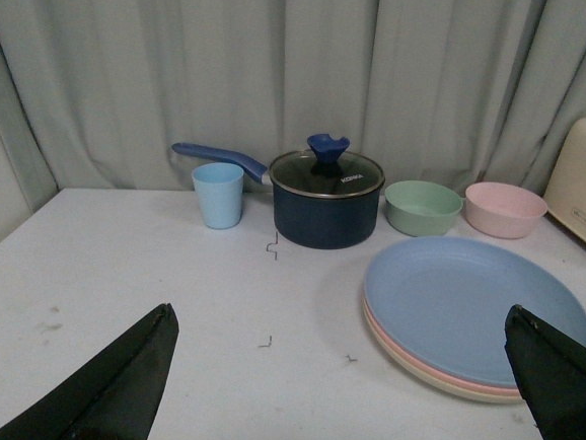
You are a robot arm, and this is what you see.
depth reading for point (187, 99) (mm): 619
depth reading for point (314, 248) (mm): 582
depth reading for point (299, 185) (mm): 553
depth reading for point (1, 90) (mm): 582
depth reading for point (470, 306) (mm): 465
depth reading for point (142, 56) (mm): 571
point (250, 106) distance from viewpoint (mm): 622
point (470, 306) ↔ point (314, 248) distance (mm): 219
